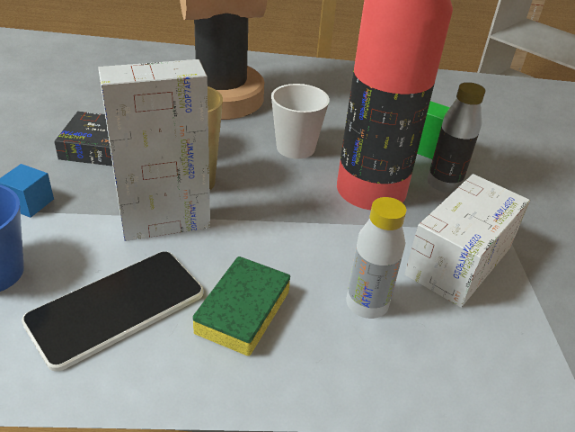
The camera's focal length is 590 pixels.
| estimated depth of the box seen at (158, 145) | 56.8 cm |
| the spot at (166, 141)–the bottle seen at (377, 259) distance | 23.1 cm |
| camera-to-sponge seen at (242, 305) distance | 53.9 cm |
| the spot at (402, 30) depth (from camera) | 56.0 cm |
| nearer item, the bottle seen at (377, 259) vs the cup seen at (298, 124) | The bottle |
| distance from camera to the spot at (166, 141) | 56.8 cm |
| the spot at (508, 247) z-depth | 65.5 cm |
